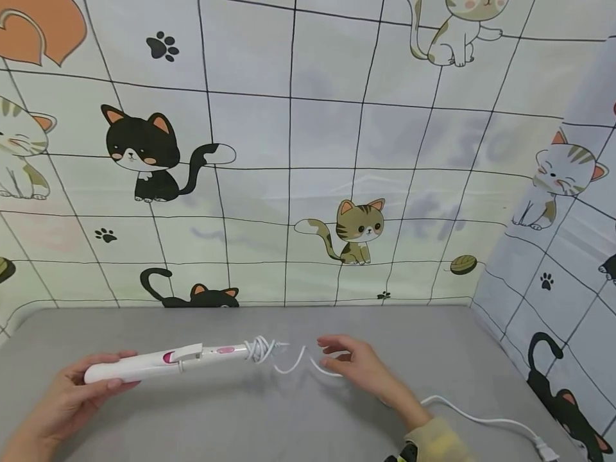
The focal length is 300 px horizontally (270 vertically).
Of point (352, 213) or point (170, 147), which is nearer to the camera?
point (170, 147)

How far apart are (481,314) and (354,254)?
36.7cm

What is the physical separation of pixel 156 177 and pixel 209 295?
0.301 meters

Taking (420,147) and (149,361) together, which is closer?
(149,361)

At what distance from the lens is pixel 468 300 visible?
2.465 ft

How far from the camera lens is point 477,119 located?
53.2 cm

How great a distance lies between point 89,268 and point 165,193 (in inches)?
9.75

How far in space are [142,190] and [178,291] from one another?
258 millimetres

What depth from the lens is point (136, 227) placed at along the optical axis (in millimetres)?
559

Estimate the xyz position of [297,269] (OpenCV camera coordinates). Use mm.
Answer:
(-21, 92, 655)

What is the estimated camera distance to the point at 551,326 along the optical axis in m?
0.507

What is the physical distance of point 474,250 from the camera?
0.685 m

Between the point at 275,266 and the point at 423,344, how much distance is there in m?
0.377

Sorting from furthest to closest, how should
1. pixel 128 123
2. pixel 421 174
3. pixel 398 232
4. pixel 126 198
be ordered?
pixel 398 232 > pixel 421 174 > pixel 126 198 > pixel 128 123

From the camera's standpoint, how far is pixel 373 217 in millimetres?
608

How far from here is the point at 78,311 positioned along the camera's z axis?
2.183ft

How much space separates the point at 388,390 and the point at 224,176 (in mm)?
439

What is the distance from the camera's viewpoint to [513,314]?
24.02 inches

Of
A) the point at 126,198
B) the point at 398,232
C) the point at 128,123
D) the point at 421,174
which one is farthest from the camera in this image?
the point at 398,232

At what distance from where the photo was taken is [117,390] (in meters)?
0.443

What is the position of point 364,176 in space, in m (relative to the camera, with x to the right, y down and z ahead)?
(0.105, -0.112, 0.558)

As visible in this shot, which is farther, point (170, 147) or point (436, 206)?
point (436, 206)

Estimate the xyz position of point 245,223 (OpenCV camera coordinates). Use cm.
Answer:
(-11.5, -1.5, 57.1)
